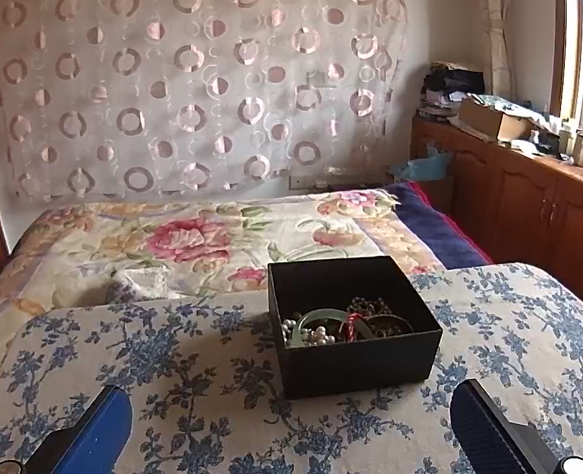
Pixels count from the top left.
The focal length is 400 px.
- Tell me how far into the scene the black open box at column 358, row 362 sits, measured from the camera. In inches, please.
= 11.4
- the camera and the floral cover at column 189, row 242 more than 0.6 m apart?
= Yes.
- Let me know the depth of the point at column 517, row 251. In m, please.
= 1.545
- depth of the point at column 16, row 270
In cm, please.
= 92.9
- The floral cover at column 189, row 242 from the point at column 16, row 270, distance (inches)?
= 21.3
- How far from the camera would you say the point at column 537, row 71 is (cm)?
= 169.8
